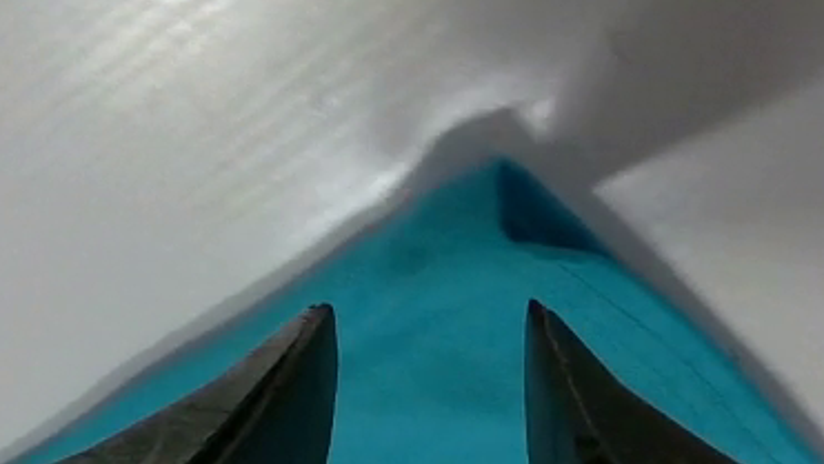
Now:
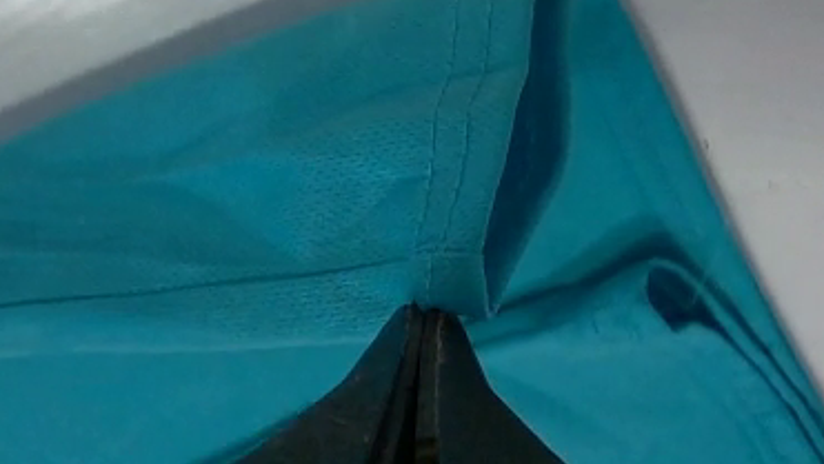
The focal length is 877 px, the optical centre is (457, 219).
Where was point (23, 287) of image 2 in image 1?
out of view
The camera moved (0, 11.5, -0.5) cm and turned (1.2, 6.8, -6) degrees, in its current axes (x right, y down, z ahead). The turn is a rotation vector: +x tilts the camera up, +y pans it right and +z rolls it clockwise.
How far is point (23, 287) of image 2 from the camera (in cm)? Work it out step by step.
In image 1: out of view, so can't triangulate
Estimated depth ≈ 25.7 cm
